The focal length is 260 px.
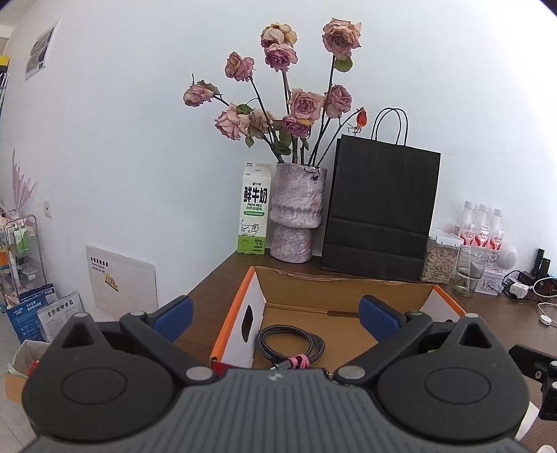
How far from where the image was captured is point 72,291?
106.8 centimetres

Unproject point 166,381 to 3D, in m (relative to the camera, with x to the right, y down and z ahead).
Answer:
(-0.027, 0.037, 0.053)

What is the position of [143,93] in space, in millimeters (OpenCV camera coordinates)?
(-472, -493, 739)

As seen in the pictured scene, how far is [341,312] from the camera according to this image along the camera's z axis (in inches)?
16.74

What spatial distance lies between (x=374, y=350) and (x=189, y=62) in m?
0.91

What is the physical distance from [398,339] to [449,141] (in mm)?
740

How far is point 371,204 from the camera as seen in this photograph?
1.904 feet

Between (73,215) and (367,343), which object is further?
(73,215)

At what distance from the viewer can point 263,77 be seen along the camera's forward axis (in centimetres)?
65.4

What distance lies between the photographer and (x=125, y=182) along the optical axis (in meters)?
0.83

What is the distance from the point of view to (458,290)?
53.1cm

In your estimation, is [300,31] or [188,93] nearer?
[188,93]

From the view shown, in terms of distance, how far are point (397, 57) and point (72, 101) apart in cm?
132.0

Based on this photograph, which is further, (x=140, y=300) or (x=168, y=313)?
(x=140, y=300)

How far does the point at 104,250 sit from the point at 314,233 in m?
0.87

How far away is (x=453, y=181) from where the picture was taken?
60.9 cm

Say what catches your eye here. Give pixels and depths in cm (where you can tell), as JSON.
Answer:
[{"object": "box", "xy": [342, 282], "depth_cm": 41.1}, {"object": "brown tabletop", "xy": [216, 282], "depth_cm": 50.3}, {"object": "coiled braided cable", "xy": [290, 343]}]

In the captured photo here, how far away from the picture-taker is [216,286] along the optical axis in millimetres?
482
